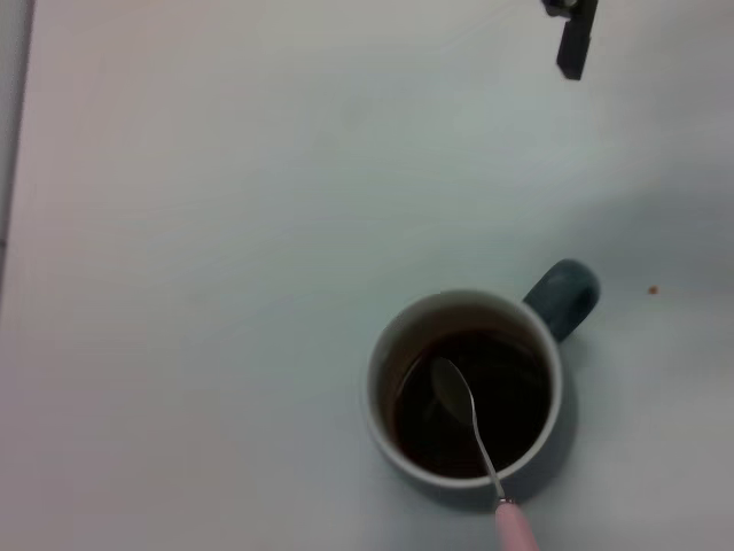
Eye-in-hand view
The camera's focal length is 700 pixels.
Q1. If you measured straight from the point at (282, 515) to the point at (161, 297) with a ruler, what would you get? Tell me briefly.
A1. 15.0 cm or so.

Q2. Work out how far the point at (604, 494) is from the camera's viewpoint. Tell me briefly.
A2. 32.4 cm from the camera.

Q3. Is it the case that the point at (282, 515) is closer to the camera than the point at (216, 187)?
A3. Yes

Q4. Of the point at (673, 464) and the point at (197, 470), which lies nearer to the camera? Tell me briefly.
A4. Closer: the point at (673, 464)

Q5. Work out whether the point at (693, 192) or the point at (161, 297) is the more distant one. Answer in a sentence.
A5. The point at (161, 297) is deeper.

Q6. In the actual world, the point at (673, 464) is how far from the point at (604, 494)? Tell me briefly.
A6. Estimated: 3.3 cm.

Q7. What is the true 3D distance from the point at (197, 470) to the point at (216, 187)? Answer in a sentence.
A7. They're about 17.1 cm apart.

